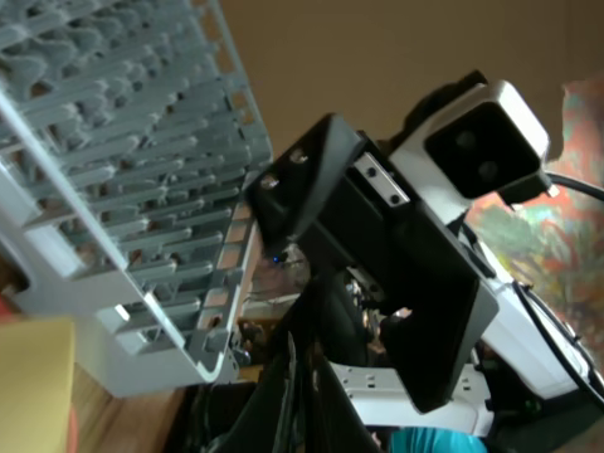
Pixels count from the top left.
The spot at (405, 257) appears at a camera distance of 9 inches.
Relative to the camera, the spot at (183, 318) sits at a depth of 17 inches.
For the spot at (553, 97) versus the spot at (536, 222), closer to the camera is the spot at (553, 97).
